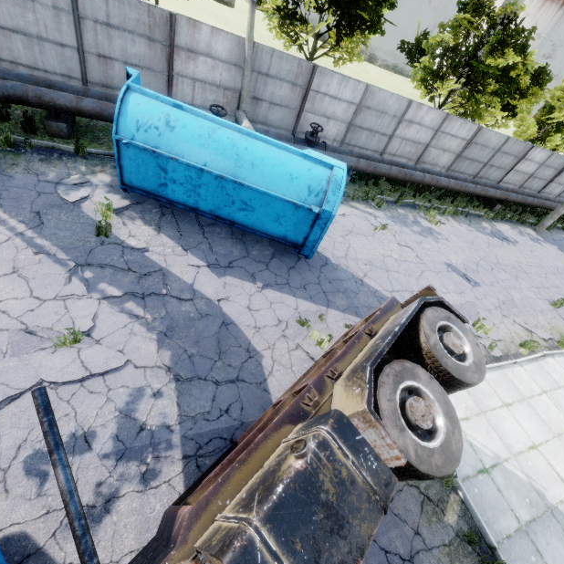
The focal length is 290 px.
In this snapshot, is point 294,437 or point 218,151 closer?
point 294,437

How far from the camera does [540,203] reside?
20.4 m

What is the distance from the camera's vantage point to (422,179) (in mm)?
15422

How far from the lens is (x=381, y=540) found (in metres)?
4.70

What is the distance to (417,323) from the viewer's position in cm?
438

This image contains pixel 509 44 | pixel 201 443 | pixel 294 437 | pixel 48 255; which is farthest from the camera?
pixel 509 44

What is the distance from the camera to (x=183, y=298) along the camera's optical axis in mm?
6698

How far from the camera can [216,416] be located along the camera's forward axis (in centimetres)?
522

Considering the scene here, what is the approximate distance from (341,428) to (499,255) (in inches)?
636

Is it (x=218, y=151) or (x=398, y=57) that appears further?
(x=398, y=57)

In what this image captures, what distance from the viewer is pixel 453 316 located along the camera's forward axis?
4795 mm

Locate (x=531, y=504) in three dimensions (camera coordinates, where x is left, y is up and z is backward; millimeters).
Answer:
(-5173, -4607, -5957)

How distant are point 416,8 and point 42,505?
94.1 meters

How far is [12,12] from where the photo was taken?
9212 millimetres

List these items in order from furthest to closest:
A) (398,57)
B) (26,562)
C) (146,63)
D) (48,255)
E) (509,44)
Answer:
(398,57) → (509,44) → (146,63) → (48,255) → (26,562)

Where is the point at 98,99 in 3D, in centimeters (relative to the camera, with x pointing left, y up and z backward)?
(610, 604, -982)

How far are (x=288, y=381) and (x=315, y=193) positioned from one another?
4.56m

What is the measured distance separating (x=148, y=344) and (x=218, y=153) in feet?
15.2

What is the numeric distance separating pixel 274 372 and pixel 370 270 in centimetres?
550

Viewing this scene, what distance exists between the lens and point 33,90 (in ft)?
28.1

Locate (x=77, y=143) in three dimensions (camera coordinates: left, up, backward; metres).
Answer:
(6.31, 4.25, -9.09)

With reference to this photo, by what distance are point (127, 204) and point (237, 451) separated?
7364mm
